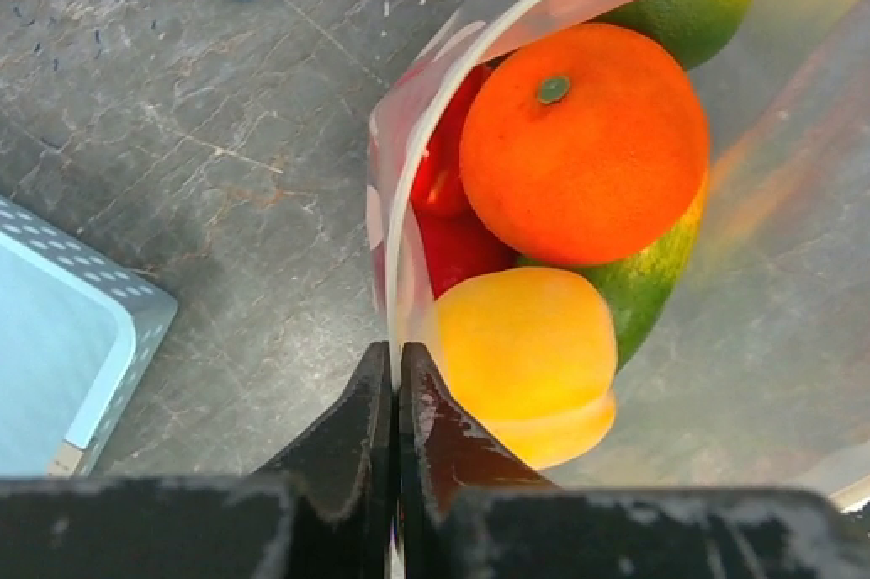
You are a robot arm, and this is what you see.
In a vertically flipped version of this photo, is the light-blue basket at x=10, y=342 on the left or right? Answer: left
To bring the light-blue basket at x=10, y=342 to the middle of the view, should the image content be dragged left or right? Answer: right
